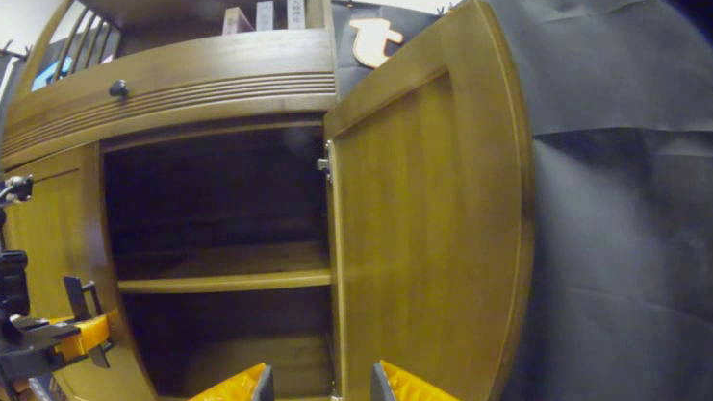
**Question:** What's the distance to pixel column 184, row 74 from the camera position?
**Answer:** 34.2 cm

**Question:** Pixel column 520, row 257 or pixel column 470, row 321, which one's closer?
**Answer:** Pixel column 520, row 257

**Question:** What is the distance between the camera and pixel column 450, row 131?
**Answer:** 14.3 cm

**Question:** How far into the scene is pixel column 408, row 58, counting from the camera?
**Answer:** 16.8 cm

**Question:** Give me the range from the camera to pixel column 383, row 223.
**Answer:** 23.4 cm

